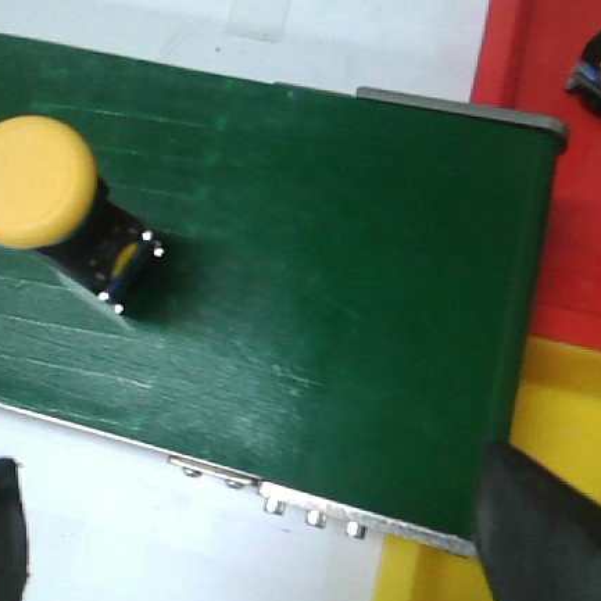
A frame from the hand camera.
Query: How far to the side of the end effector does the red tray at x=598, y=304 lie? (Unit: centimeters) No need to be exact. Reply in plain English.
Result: The off-center distance of the red tray at x=598, y=304 from the gripper centerline is 15 centimeters right.
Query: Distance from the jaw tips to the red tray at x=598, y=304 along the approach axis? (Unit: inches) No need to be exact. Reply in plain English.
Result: For the fingertips to be even with the red tray at x=598, y=304, the arm must advance 7 inches.
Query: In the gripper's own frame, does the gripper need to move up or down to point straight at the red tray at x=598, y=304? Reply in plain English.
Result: In the gripper's frame, the vertical direction toward the red tray at x=598, y=304 is down.
